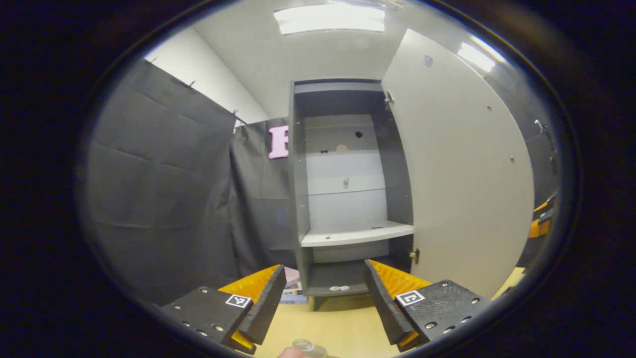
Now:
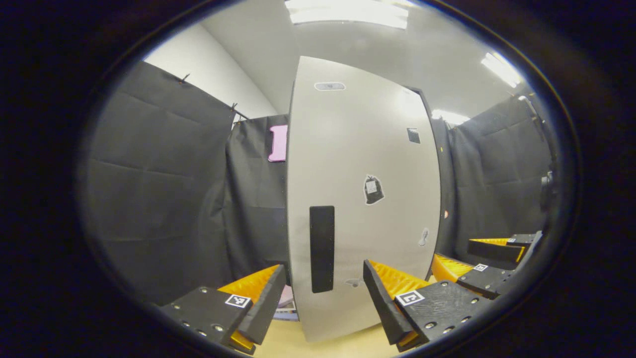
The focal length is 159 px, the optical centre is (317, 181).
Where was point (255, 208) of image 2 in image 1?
[258, 200]
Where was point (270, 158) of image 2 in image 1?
[270, 155]
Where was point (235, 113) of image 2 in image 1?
[236, 119]
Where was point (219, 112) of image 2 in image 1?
[223, 116]
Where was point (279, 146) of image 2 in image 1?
[278, 145]
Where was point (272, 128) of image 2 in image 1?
[271, 129]
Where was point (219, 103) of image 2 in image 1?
[222, 109]
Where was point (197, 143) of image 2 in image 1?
[202, 141]
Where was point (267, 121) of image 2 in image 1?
[265, 124]
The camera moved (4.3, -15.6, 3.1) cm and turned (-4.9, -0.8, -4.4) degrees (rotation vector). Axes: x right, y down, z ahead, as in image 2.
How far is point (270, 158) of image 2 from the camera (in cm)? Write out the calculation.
Match in image 1: (270, 155)
Lens distortion: small
With the camera's turn undone = (270, 155) rotated by (4.9, 0.8, 4.4) degrees = (274, 137)
Parallax in y = 137 − 158 = -21 px
Pixels from centre = 137 − 181 = -44 px
Depth = (focal length × move down − pixels from centre × move ahead) ÷ parallax = (159 × (-15.6) − (-44) × 3.1) ÷ (-21) = (-2480.4 − (-136.4)) ÷ (-21) = -2344 ÷ (-21) = 111.6 cm
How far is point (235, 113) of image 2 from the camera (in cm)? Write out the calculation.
Match in image 1: (236, 119)
Lens distortion: too large to triangulate
Estimated depth ≈ 118.8 cm
